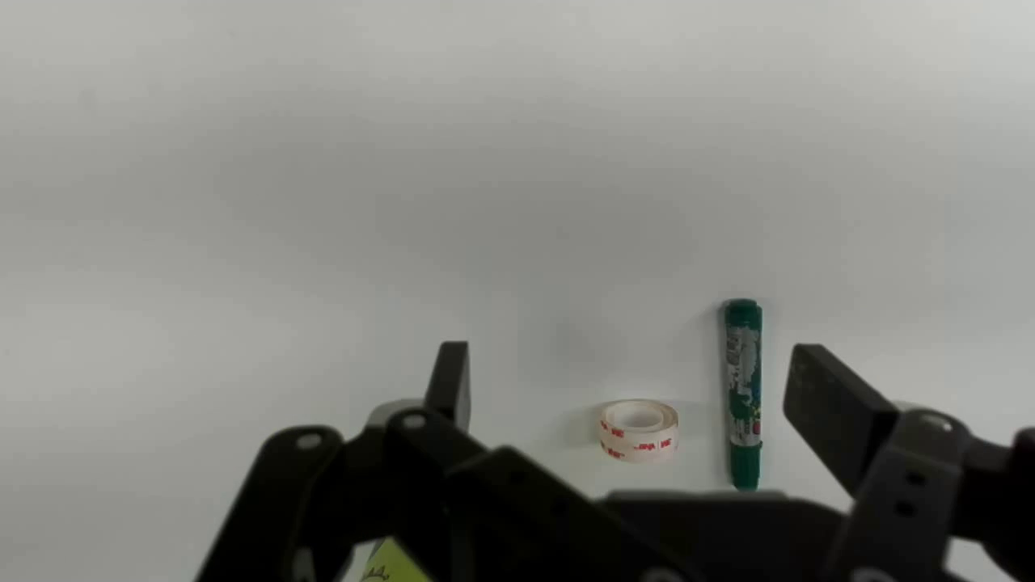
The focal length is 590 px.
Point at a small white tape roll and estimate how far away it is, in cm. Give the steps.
Pixel: (639, 432)
Opposite edges: (597, 431), (678, 431)
Size in the image = 678 − 597 = 81 px
Real size ≈ 4.3 cm
Depth = focal length × real size ÷ size in the image = 590 × 4.3 ÷ 81 = 31.3 cm
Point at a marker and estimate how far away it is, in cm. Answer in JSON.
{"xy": [744, 388], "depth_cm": 33.5}
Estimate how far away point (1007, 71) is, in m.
0.305
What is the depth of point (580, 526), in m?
0.080
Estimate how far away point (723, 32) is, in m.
0.301
